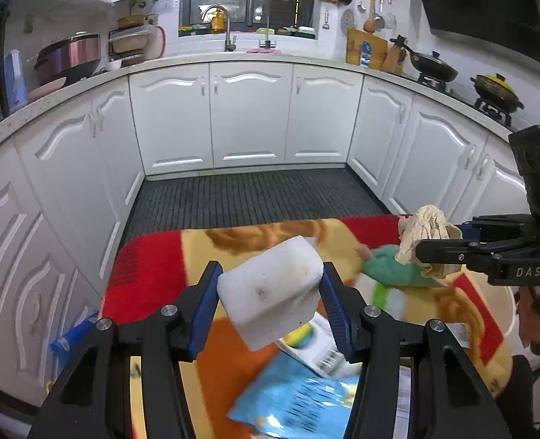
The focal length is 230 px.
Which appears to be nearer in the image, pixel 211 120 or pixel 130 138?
pixel 130 138

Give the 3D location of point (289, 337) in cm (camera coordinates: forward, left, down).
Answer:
(20.4, -1.9, 11.5)

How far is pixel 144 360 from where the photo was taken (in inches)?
2.00

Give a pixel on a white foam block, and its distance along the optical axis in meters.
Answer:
(269, 289), 0.106 meters

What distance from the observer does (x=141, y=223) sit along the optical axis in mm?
1052

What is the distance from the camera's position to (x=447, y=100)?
61.5 centimetres

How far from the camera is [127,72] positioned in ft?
2.734

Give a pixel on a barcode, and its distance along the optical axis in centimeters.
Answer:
[328, 359], 18.5 centimeters

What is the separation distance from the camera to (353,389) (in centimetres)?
14.7

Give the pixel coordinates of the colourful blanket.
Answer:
[154,267]

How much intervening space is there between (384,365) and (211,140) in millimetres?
1368

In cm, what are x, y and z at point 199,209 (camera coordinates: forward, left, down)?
(116.8, 37.1, -4.9)

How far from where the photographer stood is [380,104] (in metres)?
1.071

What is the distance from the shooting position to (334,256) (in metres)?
0.318

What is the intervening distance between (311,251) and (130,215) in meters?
1.238

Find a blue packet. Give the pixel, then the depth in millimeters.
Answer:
[295,397], 148 millimeters

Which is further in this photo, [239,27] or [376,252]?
[239,27]

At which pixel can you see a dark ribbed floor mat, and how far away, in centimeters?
(251,196), 128.4 centimeters

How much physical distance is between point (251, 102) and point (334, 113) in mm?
528

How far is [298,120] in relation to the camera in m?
1.291

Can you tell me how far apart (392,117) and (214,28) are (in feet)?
4.417

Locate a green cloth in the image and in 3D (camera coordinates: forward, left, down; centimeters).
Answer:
(392,271), at (25.5, -15.4, 6.7)

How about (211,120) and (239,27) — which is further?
(239,27)
